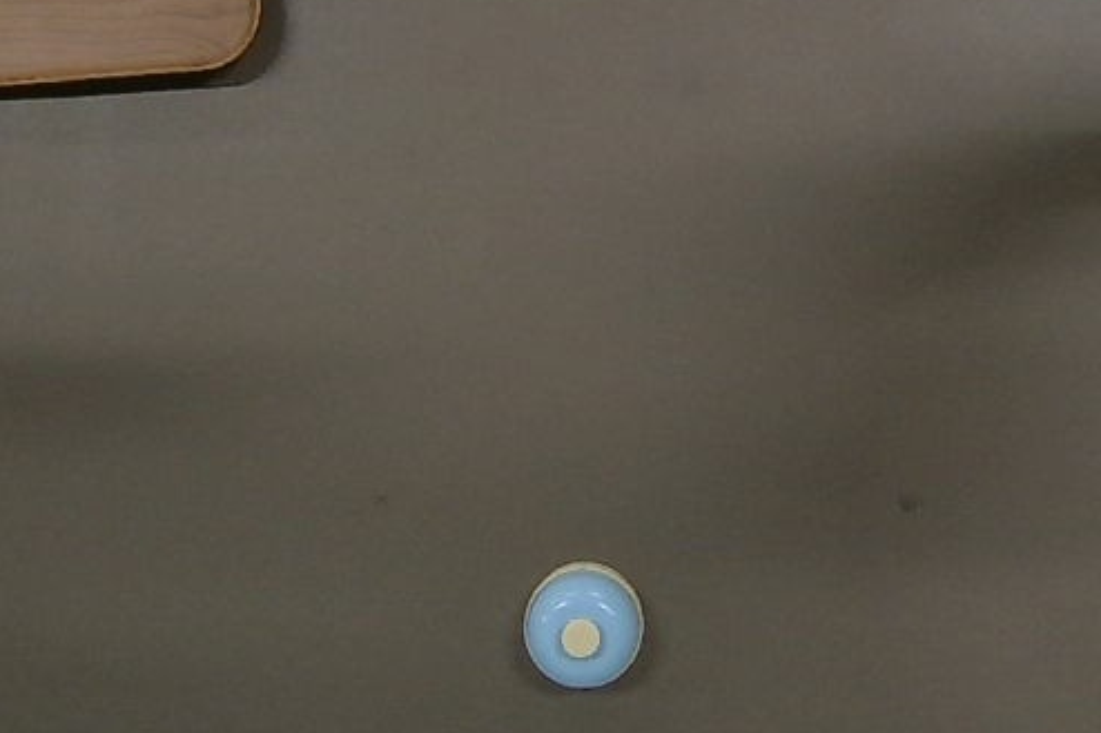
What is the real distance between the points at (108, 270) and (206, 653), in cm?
21.6
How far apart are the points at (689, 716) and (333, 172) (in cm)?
35.6
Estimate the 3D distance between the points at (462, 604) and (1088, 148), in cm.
42.8
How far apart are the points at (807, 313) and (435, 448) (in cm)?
21.8
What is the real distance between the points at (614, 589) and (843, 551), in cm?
12.9
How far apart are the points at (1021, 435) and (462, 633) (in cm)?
32.5
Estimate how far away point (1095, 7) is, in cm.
85.8
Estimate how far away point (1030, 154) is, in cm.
84.9
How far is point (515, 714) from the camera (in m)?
0.82
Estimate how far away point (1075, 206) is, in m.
0.85
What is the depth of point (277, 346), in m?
0.85
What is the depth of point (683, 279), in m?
0.85
